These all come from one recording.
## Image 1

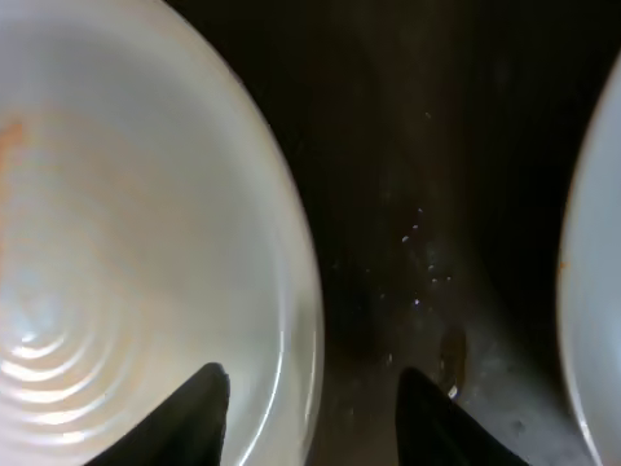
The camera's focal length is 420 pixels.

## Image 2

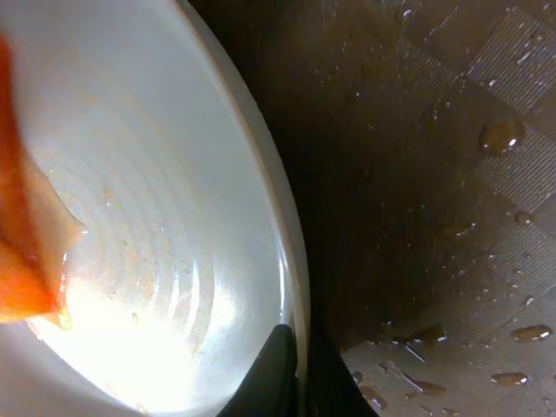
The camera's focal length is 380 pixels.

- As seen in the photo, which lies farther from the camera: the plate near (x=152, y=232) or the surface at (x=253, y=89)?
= plate near (x=152, y=232)
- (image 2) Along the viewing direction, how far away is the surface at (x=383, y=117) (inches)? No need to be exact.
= 3
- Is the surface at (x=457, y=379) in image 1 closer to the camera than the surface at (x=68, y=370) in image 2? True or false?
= True
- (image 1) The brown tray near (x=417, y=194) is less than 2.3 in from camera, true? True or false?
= False
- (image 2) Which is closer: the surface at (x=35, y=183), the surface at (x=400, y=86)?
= surface at (x=400, y=86)
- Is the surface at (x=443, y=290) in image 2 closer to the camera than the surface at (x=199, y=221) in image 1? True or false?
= True
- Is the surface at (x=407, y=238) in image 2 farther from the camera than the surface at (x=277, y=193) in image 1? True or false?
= False
